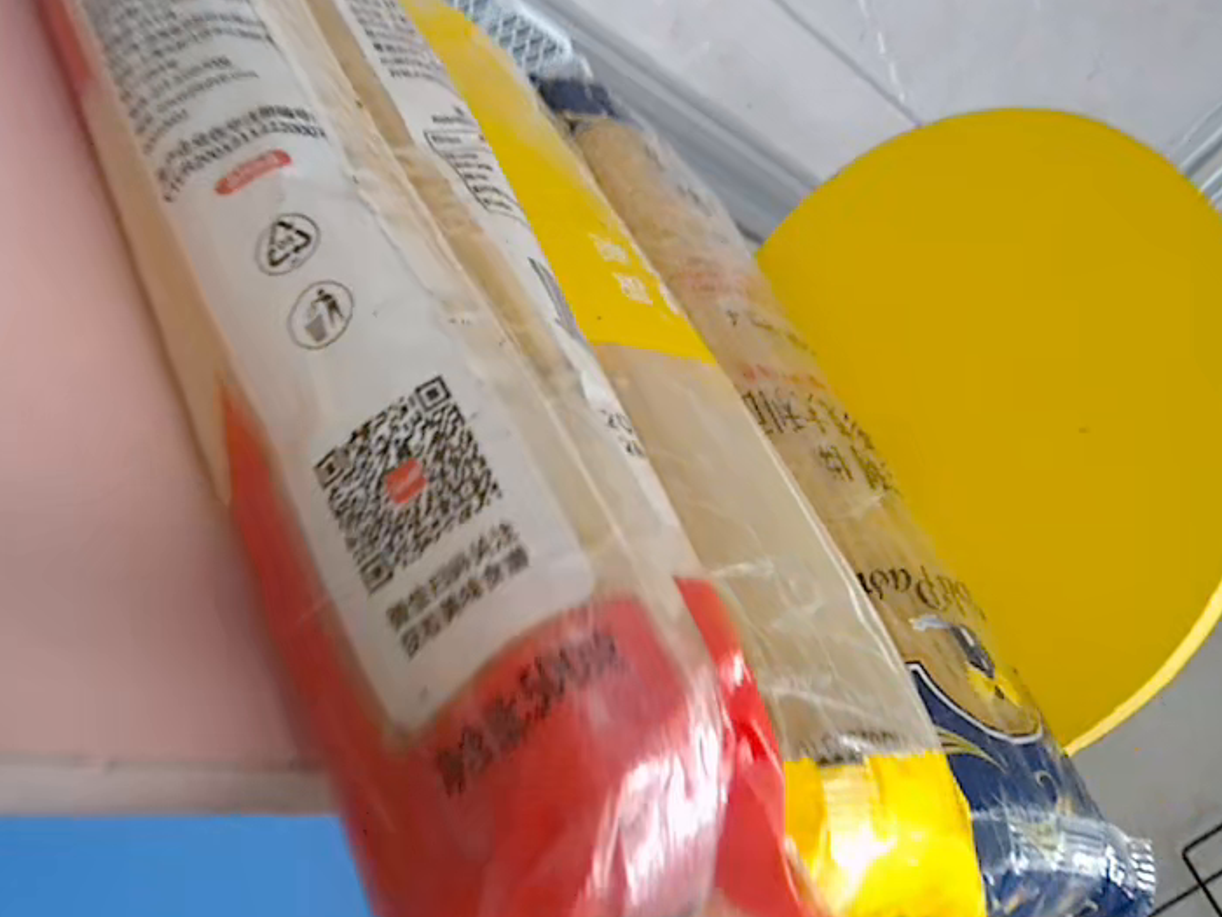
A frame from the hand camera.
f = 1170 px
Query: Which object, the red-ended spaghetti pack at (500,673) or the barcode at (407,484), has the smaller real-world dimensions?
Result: The barcode.
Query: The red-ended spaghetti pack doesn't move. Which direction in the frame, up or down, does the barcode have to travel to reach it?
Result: Down.
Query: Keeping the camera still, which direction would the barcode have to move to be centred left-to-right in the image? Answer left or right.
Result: Right.
